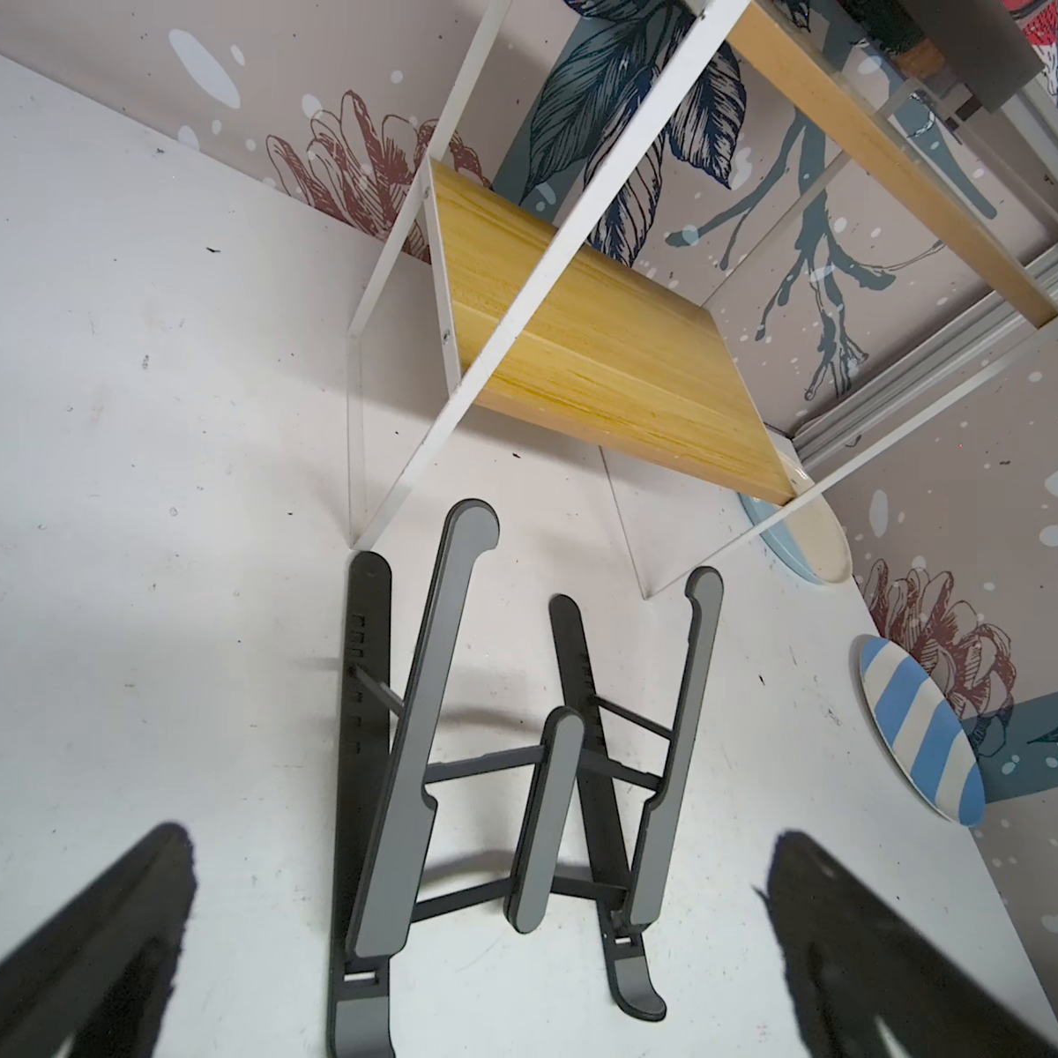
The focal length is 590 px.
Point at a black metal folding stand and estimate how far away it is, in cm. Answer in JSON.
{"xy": [383, 824], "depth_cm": 27.2}
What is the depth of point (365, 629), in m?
0.376
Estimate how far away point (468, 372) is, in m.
0.289
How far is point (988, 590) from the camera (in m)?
0.742
